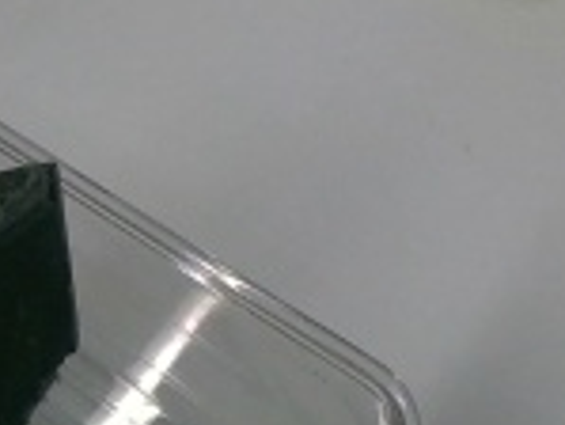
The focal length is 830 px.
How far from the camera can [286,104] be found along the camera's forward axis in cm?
22.6

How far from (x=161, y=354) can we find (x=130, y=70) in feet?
0.280

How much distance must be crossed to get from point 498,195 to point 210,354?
8.2cm

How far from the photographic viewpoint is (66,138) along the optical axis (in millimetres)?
221

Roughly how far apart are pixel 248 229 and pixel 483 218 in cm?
5.9

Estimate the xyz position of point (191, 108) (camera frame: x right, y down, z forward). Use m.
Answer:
(-0.024, -0.028, 0.226)

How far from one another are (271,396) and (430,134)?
3.25 inches

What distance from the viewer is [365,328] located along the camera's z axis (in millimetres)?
190

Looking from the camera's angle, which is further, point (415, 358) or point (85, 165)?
point (85, 165)

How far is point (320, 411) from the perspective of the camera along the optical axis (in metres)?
0.180

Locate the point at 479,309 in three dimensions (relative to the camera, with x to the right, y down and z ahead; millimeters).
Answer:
(46, 23, 191)

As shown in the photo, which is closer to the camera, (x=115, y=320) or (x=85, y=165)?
(x=115, y=320)

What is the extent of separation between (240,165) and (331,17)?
0.060 meters

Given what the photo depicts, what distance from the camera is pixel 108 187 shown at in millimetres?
213

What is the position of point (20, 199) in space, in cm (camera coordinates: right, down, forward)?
(-2.4, -0.1, 7.9)

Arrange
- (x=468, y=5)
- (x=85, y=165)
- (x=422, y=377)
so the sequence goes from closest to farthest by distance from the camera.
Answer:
(x=422, y=377) < (x=85, y=165) < (x=468, y=5)

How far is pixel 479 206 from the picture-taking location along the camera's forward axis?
20.7 cm

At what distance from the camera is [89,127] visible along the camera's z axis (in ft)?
0.730

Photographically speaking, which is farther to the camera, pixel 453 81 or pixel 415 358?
pixel 453 81

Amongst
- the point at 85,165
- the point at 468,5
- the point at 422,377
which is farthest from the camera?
the point at 468,5

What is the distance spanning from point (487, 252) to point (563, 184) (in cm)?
3.1

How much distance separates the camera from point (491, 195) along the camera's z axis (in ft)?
0.685

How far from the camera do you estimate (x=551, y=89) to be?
229 mm
